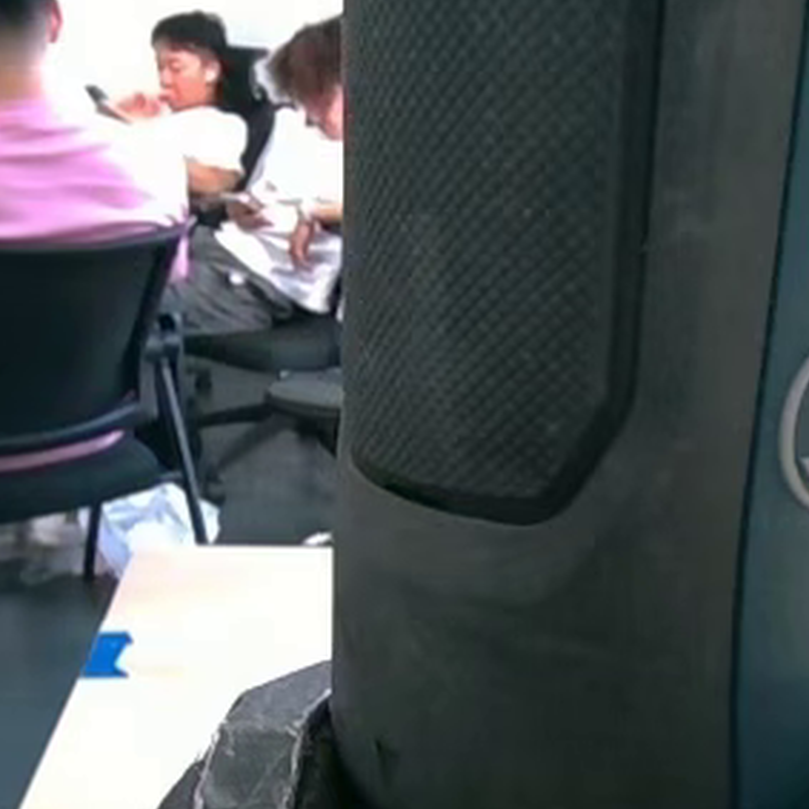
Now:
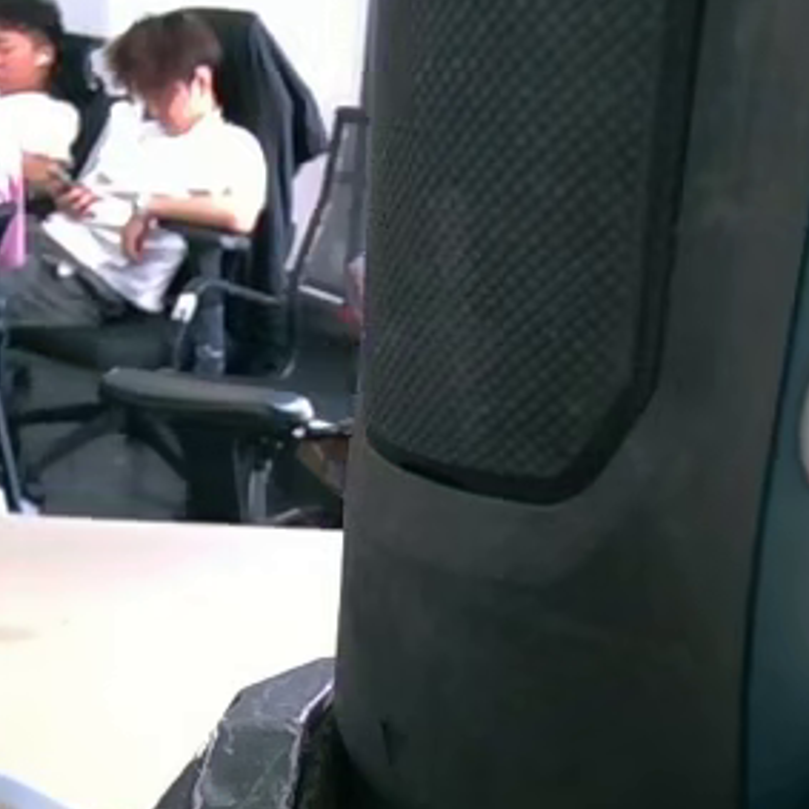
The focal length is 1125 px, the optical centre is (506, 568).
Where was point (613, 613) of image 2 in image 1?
moved
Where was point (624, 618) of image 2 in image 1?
moved
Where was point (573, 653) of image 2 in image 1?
moved
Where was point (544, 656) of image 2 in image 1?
moved
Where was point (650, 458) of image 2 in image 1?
moved
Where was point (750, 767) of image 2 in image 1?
on the gripper
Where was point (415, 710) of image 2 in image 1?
on the gripper
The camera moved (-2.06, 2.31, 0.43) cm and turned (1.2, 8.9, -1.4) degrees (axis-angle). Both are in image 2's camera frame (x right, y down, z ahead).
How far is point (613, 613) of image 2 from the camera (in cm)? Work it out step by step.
In image 1: it moved, so can't triangulate
Depth by eye ≈ 6.3 cm
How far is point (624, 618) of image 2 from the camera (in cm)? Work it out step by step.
In image 1: it moved, so can't triangulate
Depth by eye ≈ 6.3 cm
